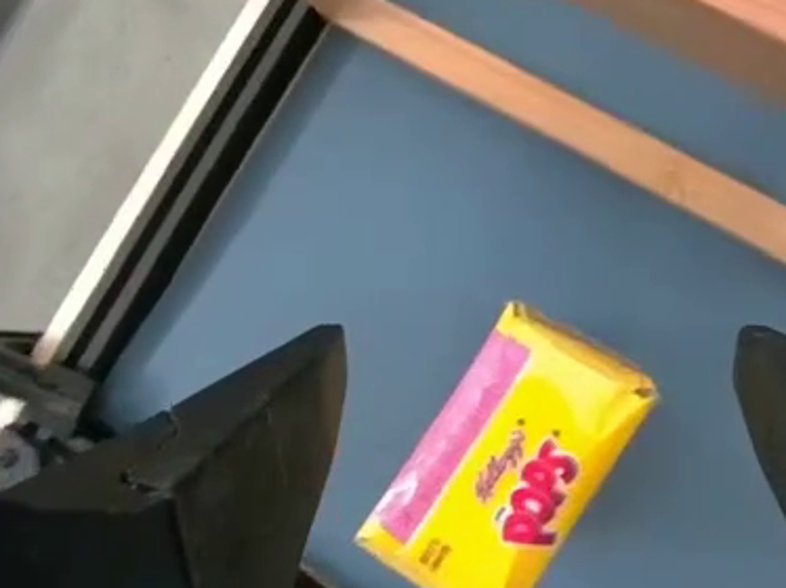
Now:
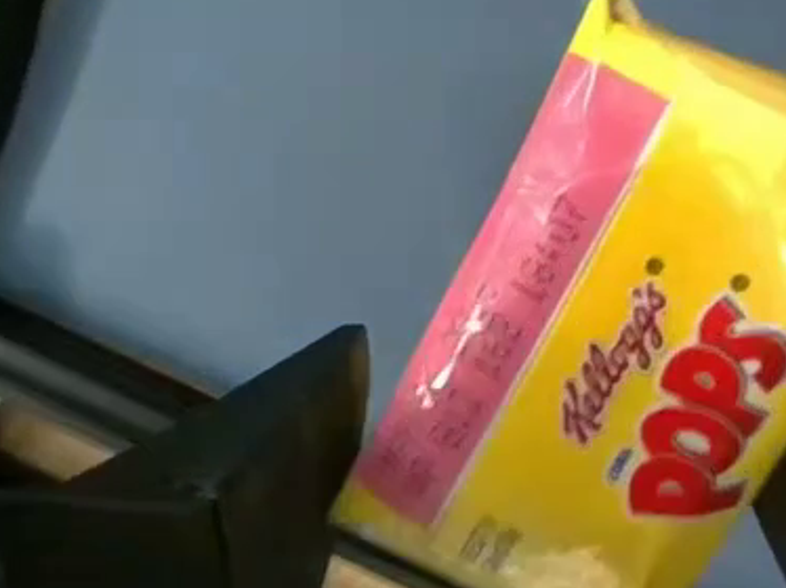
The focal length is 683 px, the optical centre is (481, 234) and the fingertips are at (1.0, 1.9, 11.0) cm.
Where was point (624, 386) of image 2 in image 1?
[504, 476]
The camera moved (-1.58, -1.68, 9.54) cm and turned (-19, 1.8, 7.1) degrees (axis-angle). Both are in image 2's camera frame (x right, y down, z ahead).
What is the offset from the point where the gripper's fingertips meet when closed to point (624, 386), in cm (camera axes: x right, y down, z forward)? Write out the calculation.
Same point in image 1: (504, 476)
Lens distortion: small
Corrected for the turn = (504, 476) rotated by (19, -1.8, -7.1) degrees = (496, 237)
Disparity in y = 237 − 386 = -149 px
Pixels from centre = 237 − 234 = 3 px
Depth = (focal length × move down − pixels from centre × move ahead) ÷ disparity = (683 × (-1.68) − 3 × 9.54) ÷ (-149) = (-1147.44 − 28.62) ÷ (-149) = -1176.06 ÷ (-149) = 7.9 cm
Right of the camera = (x − centre x) × depth ÷ focal length = (624 − 481) × 7.9 ÷ 683 = 1.7 cm
Down from the camera = (y − centre y) × depth ÷ focal length = (386 − 234) × 7.9 ÷ 683 = 1.8 cm
From the fingertips = (right, down, depth) − fingertips = (1.7, 1.8, 7.9) − (1.0, 1.9, 11.0) = (0.7, -0.1, -3.1) cm
If I closed now, would that point be between the fingertips? maybe
